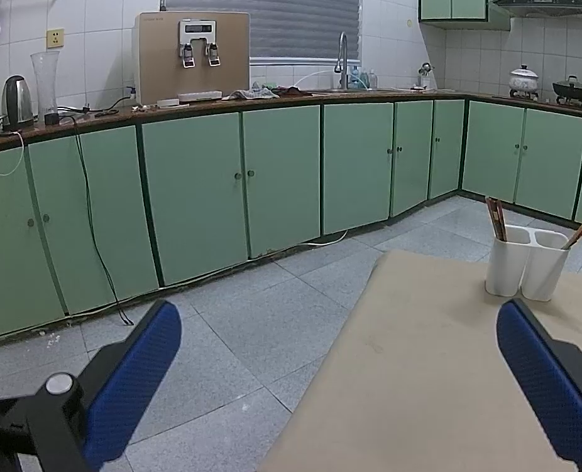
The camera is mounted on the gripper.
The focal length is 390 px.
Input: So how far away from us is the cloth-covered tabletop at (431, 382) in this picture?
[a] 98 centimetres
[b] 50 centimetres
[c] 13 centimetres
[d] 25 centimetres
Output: b
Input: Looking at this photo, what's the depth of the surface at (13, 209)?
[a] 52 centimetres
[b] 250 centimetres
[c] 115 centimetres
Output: c
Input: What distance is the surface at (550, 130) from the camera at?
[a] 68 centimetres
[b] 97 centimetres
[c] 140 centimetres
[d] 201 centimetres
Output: d
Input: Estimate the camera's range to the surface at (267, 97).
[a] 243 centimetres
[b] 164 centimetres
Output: b
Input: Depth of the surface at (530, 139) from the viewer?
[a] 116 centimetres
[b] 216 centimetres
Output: b
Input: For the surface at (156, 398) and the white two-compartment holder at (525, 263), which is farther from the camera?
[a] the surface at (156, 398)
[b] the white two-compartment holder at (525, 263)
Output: a
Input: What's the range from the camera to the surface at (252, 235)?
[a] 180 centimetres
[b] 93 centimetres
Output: a
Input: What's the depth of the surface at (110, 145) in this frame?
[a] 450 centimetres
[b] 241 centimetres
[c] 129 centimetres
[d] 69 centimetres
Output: c
